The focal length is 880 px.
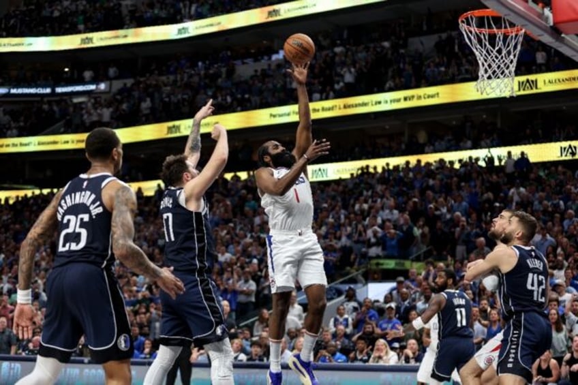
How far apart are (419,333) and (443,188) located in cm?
805

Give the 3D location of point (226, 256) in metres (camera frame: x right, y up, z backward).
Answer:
(-1.49, -1.53, -20.94)

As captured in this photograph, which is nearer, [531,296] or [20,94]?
[531,296]

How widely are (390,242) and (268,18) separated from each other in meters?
17.9

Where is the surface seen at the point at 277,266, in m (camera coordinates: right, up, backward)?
(-0.11, -0.70, -8.27)

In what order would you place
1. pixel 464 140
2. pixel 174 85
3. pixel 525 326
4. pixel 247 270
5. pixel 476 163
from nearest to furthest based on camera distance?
1. pixel 525 326
2. pixel 247 270
3. pixel 476 163
4. pixel 464 140
5. pixel 174 85

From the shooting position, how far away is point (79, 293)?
18.4 ft

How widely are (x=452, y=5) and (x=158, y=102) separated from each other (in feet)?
41.5

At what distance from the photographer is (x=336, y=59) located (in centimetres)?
3266

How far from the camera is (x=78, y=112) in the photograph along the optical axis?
39.1 m

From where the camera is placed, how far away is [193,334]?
7.11 metres

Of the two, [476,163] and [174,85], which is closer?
[476,163]

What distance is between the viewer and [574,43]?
10703 mm

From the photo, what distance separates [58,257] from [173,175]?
195 cm

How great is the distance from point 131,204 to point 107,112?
108 ft

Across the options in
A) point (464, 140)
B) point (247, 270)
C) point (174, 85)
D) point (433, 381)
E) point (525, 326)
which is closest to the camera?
point (525, 326)

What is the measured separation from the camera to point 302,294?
19906 millimetres

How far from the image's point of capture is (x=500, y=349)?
8.08 m

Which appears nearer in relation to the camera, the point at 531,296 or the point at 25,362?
the point at 531,296

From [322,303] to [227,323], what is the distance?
9.73 meters

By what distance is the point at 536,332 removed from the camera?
7824 mm

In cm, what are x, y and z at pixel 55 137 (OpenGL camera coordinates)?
(-1034, 242, -3878)

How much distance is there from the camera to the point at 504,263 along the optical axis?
25.8 ft
